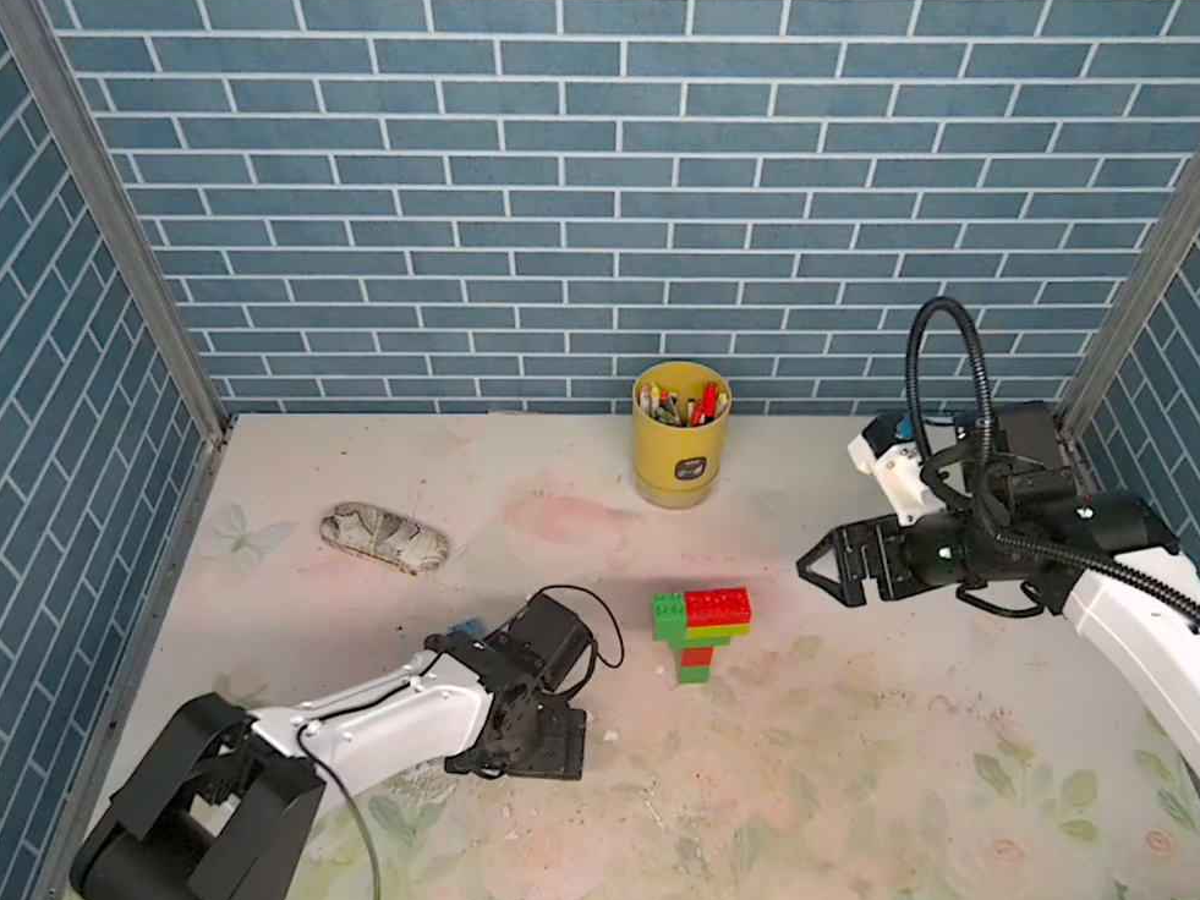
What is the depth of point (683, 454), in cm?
107.2
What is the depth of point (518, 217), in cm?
103.1
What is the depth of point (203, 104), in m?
0.933
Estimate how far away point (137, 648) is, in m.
1.065
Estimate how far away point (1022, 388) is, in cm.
124.0
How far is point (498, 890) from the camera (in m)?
0.846
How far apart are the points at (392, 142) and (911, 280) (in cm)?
62.8
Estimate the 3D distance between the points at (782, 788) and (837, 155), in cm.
67.0
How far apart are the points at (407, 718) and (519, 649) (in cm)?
17.9
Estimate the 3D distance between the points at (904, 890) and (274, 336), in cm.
97.1
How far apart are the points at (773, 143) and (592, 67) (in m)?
0.209
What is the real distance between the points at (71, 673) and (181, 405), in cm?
40.4
